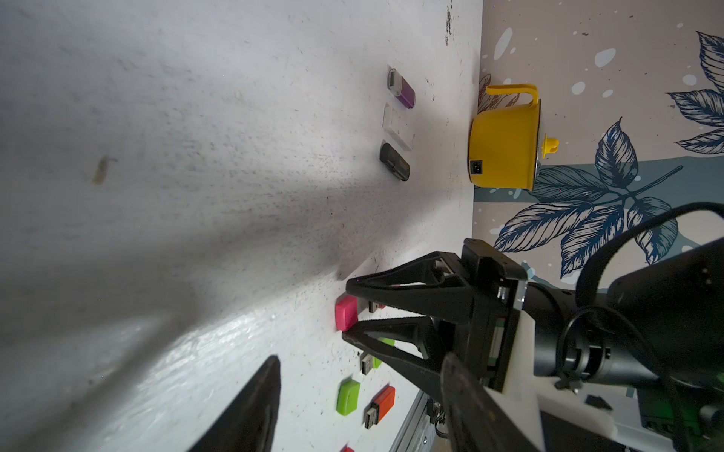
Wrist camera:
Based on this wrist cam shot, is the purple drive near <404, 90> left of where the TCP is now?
No.
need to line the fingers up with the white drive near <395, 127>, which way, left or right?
Right.
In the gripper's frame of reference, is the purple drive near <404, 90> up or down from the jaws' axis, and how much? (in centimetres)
8.3 cm up.
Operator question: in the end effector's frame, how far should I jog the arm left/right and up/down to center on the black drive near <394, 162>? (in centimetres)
3.1 cm to the right, 2.8 cm up.
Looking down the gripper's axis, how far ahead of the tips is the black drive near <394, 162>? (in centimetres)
Roughly 16.5 cm.
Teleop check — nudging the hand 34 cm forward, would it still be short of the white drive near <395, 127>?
No.
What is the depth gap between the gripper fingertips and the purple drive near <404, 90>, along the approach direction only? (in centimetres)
Roughly 20.3 cm.
